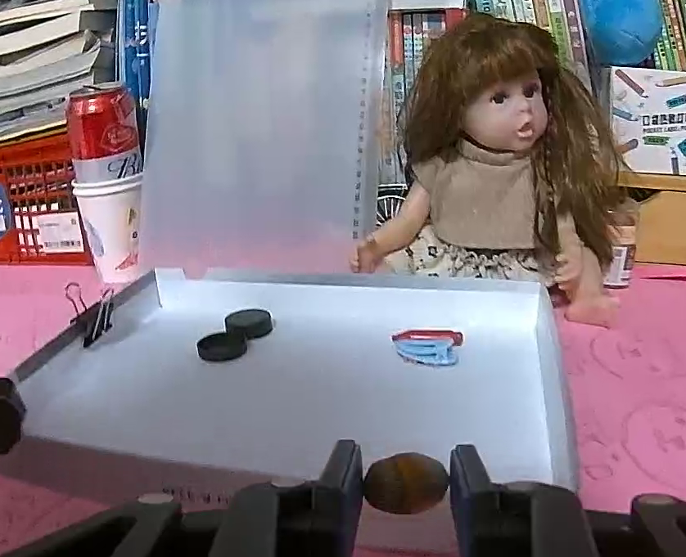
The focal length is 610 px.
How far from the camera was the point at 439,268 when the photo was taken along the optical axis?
49.7 cm

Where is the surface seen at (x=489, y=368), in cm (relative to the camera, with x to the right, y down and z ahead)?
(8.8, 5.4, 35.7)

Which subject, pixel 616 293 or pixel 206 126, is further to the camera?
pixel 206 126

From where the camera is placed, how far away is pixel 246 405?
0.34m

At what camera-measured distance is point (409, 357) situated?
370 millimetres

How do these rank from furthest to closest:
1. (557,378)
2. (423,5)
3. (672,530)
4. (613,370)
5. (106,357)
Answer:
(423,5), (106,357), (613,370), (557,378), (672,530)

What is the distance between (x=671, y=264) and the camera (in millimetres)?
499

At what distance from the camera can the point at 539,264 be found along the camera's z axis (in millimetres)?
461

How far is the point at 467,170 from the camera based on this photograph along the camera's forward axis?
46.0 cm

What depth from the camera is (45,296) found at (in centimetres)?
52.2

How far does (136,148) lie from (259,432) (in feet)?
1.08

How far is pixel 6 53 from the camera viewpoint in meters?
0.55

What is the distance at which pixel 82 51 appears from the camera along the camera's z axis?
0.54 m

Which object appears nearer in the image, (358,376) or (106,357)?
(358,376)

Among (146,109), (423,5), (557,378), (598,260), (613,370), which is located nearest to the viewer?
(557,378)

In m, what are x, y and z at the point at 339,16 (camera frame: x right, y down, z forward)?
(-0.007, -0.228, 0.499)

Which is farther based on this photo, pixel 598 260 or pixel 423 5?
pixel 423 5

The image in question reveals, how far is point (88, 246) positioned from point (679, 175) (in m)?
0.59

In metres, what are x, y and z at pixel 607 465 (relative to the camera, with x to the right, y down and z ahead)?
(0.128, 0.091, 0.267)

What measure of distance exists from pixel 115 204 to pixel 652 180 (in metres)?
0.48

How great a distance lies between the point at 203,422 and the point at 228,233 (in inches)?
9.37

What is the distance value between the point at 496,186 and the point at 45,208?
1.534 feet

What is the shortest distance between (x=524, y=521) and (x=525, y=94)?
0.40 m
